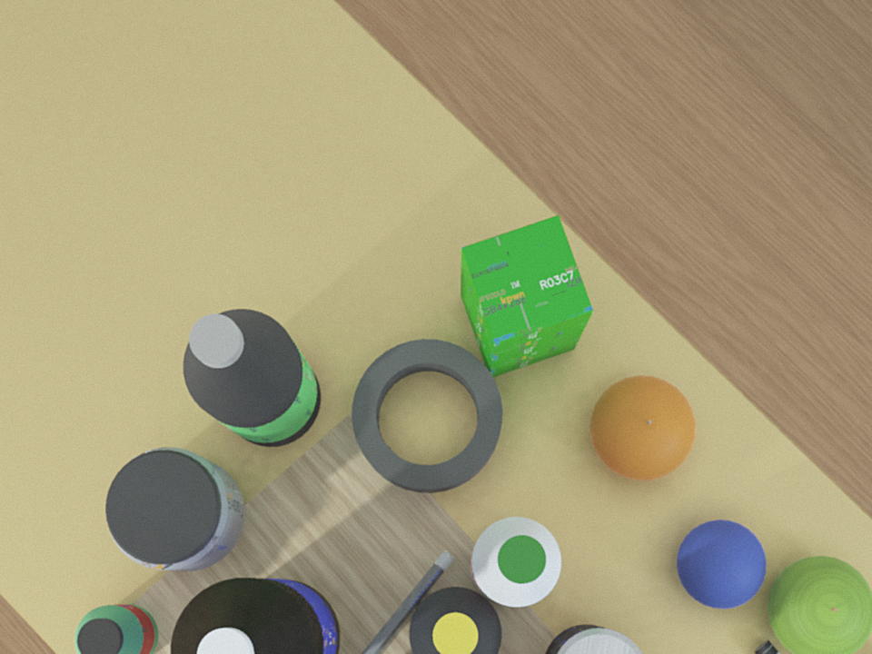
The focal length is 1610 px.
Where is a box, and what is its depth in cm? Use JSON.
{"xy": [524, 295], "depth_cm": 107.3}
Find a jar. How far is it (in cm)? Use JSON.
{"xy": [174, 510], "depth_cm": 111.3}
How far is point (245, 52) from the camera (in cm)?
129.0
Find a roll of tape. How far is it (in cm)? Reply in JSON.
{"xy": [410, 364], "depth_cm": 119.9}
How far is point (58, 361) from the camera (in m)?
1.252
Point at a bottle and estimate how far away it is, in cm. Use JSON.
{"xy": [515, 561], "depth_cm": 99.4}
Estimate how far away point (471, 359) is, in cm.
119.9
